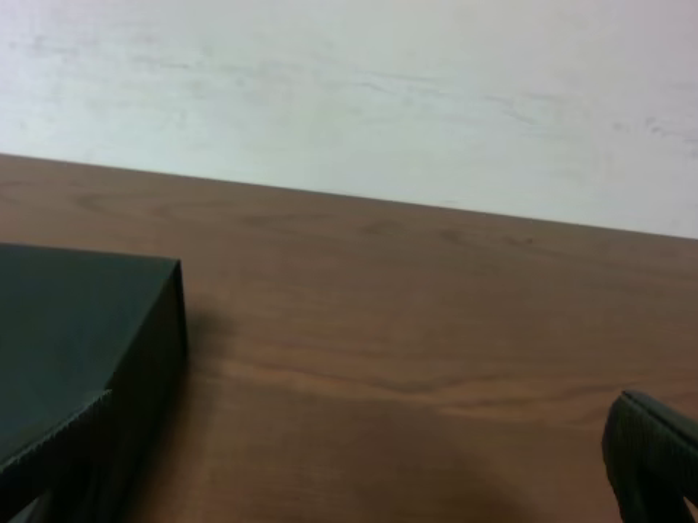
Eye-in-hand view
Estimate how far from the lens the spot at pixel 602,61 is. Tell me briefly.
Its depth is about 51.8cm.
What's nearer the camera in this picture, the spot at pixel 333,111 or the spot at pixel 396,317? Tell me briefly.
I'd say the spot at pixel 396,317.
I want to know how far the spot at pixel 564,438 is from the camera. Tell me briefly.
The depth is 31.3cm.
